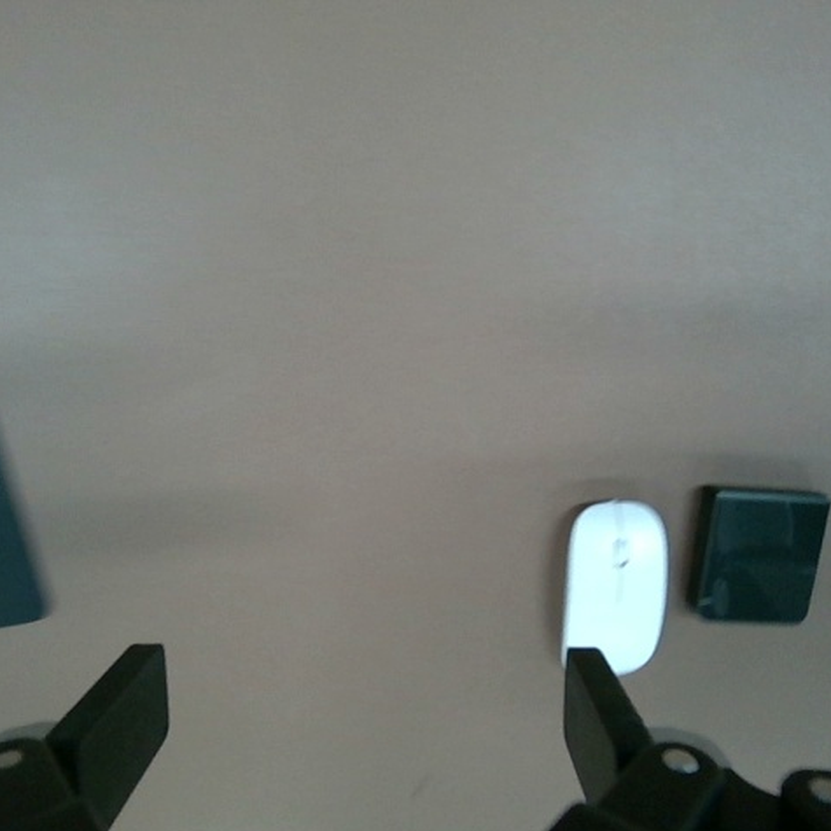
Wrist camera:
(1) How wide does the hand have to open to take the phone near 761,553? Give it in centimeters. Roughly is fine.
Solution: Approximately 8 cm.
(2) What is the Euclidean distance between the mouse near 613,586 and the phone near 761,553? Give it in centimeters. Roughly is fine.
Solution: Best guess: 10 cm.
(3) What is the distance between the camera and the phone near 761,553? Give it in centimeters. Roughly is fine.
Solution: 41 cm.
